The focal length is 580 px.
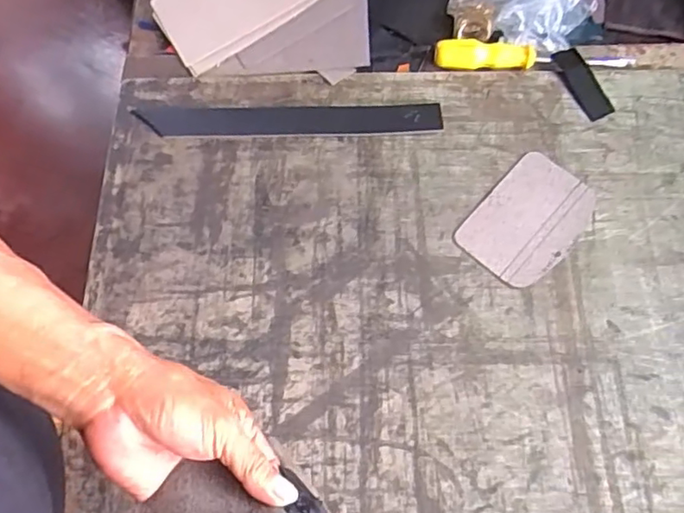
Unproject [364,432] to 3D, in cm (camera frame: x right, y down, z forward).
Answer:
(1.8, 14.1, 46.6)

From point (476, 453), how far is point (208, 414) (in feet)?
0.779

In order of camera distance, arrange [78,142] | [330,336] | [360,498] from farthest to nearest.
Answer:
[78,142] > [330,336] > [360,498]

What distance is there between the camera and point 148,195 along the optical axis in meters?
0.548

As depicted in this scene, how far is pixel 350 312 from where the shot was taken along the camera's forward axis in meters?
0.501

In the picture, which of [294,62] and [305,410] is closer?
[305,410]

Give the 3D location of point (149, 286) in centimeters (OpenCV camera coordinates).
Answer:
(-17.0, 2.6, 51.5)

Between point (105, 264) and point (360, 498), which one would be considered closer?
point (360, 498)

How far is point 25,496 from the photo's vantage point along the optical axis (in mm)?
307

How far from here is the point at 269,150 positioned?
1.850ft

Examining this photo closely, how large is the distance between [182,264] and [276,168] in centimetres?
12.6

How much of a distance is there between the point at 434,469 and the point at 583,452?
0.118m

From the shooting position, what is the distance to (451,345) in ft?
1.609

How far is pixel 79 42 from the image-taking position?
178.5 cm

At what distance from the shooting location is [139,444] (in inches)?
12.47

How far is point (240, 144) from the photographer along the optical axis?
56.6 cm

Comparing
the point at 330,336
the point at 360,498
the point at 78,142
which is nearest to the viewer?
the point at 360,498

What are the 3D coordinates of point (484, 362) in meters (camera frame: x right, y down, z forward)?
(0.119, 0.088, 0.485)

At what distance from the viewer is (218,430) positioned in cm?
32.1

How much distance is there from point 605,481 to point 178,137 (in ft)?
1.573

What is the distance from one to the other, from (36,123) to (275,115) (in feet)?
4.947

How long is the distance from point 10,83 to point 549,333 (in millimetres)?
1886

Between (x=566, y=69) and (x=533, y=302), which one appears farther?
(x=566, y=69)
